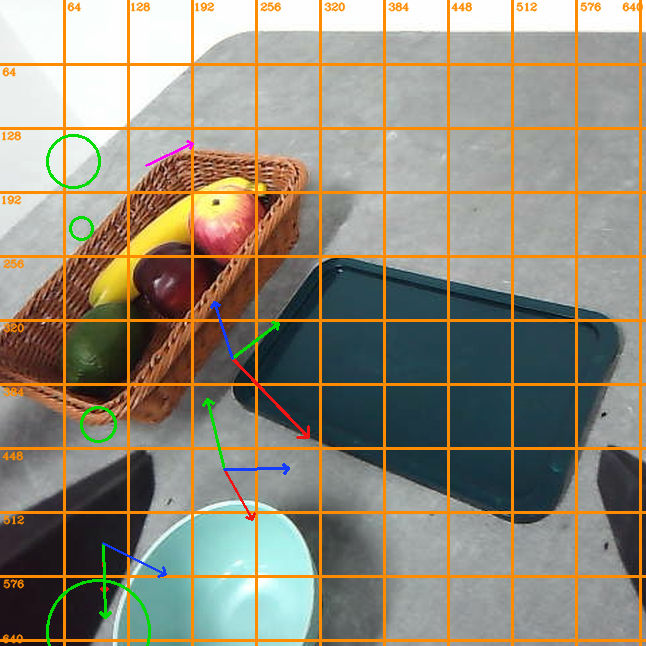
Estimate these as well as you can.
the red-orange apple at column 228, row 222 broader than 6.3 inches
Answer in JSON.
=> {"estimate": false}
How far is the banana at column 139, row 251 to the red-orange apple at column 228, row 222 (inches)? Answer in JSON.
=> {"estimate_in": 4.0}
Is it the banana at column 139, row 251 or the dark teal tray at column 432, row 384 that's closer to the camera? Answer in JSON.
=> {"estimate": "dark teal tray"}
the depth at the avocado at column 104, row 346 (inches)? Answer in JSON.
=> {"estimate_in": 19.6}
